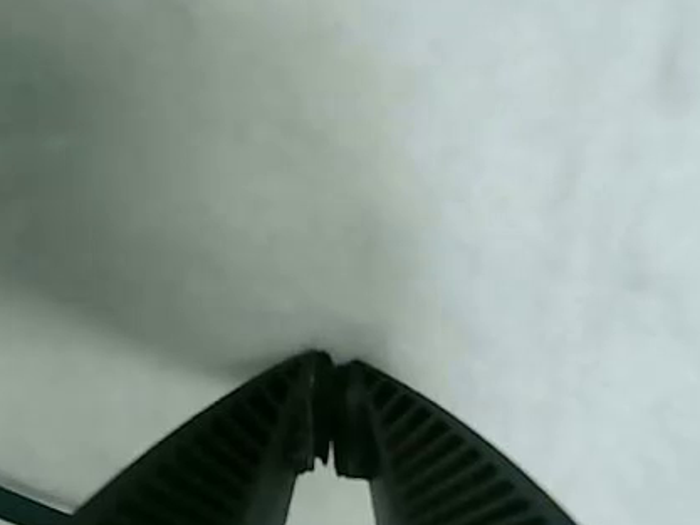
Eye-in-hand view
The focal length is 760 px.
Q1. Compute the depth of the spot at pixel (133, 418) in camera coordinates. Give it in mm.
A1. 154 mm, roughly.

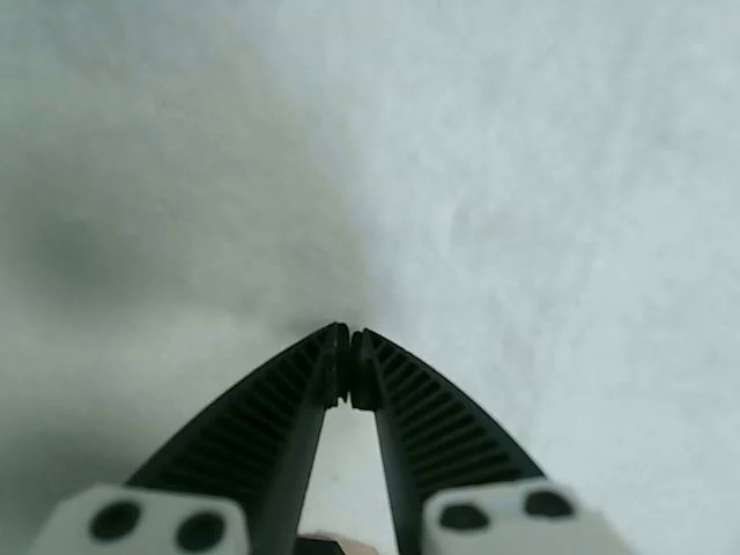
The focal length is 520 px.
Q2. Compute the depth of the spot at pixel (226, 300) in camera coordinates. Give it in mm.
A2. 133 mm, roughly.

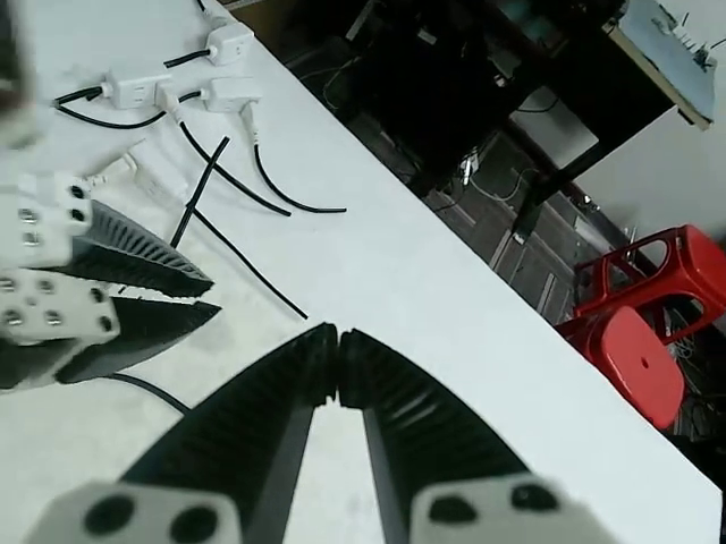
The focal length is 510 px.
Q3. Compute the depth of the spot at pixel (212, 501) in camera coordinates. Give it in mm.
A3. 74 mm, roughly.

